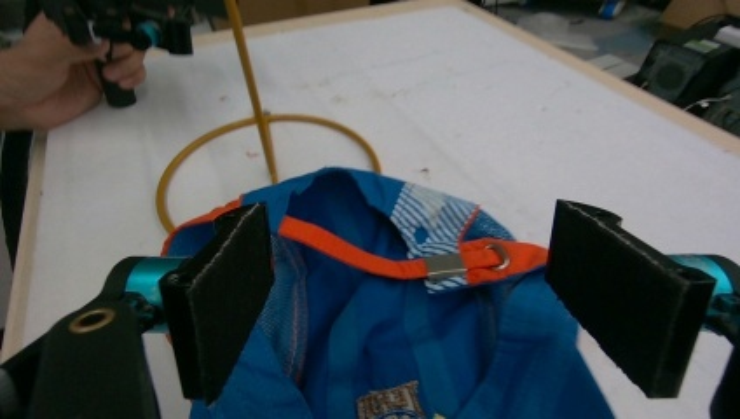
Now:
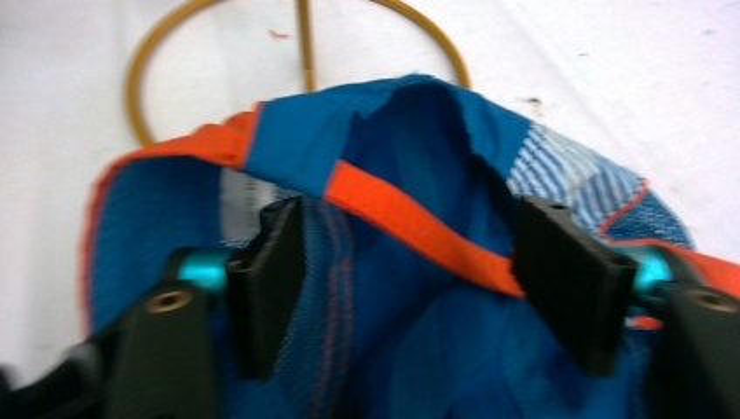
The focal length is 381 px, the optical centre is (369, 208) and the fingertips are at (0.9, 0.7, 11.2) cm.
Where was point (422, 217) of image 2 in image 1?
[341, 244]
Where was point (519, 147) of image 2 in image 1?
[396, 198]
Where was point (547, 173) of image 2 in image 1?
[414, 210]
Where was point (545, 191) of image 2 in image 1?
[415, 220]
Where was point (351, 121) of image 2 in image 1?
[290, 196]
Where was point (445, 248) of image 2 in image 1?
[357, 259]
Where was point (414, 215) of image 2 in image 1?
[336, 243]
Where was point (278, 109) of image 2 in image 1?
[253, 196]
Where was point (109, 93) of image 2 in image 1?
[144, 206]
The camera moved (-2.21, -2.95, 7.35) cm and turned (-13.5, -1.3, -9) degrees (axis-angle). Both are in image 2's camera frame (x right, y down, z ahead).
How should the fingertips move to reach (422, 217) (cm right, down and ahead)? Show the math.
Match in image 1: (341, 244)
Lens distortion: small
Corrected for the turn = (341, 244) rotated by (13.5, 1.3, 9) degrees = (351, 150)
Parallax in x = 351 - 422 = -71 px
Pixels from centre = 351 - 369 = -18 px
Depth = (focal length · move right - pixels from centre · move ahead) / parallax = (381 · (-2.21) - (-18) · 7.35) / (-71) = (-842.01 - (-132.3)) / (-71) = -709.71 / (-71) = 10.0 cm
Right of the camera = (x - centre x) · depth / focal length = (422 - 369) · 10.0 / 381 = 1.4 cm
Down from the camera = (y - centre y) · depth / focal length = (217 - 208) · 10.0 / 381 = 0.2 cm
From the fingertips = (right, down, depth) - fingertips = (1.4, 0.2, 10.0) - (0.9, 0.7, 11.2) = (0.5, -0.5, -1.2) cm
Would closing now pinch that exact spot? yes
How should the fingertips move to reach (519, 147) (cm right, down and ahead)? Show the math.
Match in image 1: (396, 198)
Lens distortion: small
Corrected for the turn = (396, 198) rotated by (13.5, 1.3, 9) degrees = (414, 111)
Parallax in x = 414 - 519 = -105 px
Pixels from centre = 414 - 369 = 45 px
Depth = (focal length · move right - pixels from centre · move ahead) / parallax = (381 · (-2.21) - 45 · 7.35) / (-105) = (-842.01 - 330.75) / (-105) = -1172.76 / (-105) = 11.2 cm
Right of the camera = (x - centre x) · depth / focal length = (519 - 369) · 11.2 / 381 = 4.4 cm
Down from the camera = (y - centre y) · depth / focal length = (147 - 208) · 11.2 / 381 = -1.8 cm
From the fingertips = (right, down, depth) - fingertips = (4.4, -1.8, 11.2) - (0.9, 0.7, 11.2) = (3.5, -2.5, 0.0) cm
Would closing now pinch that exact spot? no
